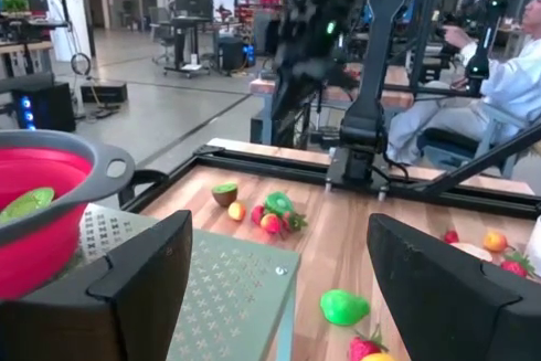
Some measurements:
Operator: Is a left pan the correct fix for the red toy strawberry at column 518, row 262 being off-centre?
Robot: No.
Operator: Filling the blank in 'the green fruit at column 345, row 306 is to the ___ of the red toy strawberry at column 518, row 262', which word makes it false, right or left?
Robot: Right.
